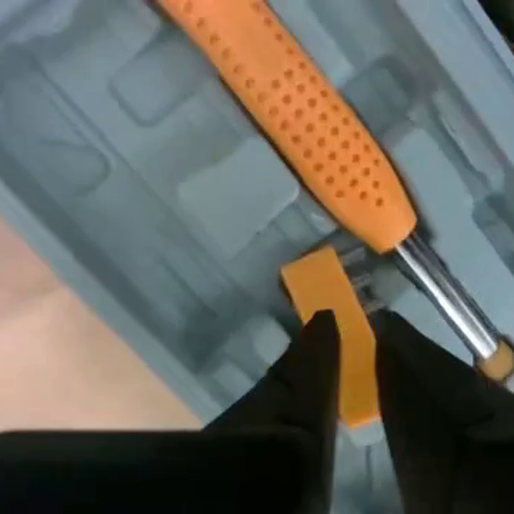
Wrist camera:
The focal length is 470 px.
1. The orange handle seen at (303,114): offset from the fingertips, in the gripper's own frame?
Left 1.6 cm, up 4.7 cm and forward 3.2 cm
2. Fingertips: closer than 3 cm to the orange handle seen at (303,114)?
No
